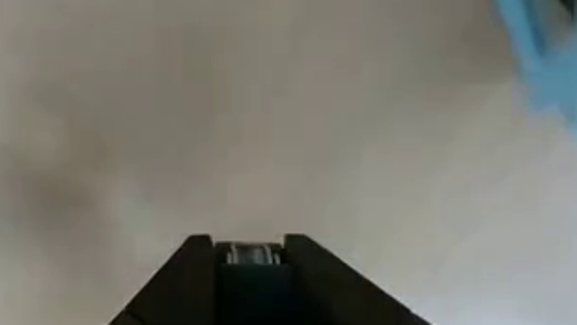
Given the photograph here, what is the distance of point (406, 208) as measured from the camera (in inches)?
5.44

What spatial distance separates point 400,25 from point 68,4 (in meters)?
0.06

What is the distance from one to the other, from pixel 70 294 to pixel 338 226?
6.4cm

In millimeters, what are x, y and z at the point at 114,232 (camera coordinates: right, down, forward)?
(-39, 16, 130)

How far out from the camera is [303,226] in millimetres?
136

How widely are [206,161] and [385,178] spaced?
0.04m

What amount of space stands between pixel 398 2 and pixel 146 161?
2.27 inches

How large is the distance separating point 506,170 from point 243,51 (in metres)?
0.06

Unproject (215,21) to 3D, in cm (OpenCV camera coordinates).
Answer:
(-1.4, -2.6, 11.1)

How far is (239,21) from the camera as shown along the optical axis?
112 millimetres

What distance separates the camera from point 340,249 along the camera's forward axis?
0.14m

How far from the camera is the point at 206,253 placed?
0.10 m

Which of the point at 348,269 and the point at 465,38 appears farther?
the point at 465,38

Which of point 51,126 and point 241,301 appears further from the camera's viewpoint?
point 51,126

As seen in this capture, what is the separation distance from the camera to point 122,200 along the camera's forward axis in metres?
0.13

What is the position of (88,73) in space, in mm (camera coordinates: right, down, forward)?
(-39, -17, 112)

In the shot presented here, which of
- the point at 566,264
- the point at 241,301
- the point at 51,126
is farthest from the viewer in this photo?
the point at 566,264

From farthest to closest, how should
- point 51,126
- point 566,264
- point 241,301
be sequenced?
point 566,264 → point 51,126 → point 241,301

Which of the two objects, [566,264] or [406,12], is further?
[566,264]

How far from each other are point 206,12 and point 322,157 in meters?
0.04

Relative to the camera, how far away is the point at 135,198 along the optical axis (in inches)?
4.99

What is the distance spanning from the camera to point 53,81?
0.11m

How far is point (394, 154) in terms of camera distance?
0.430 ft
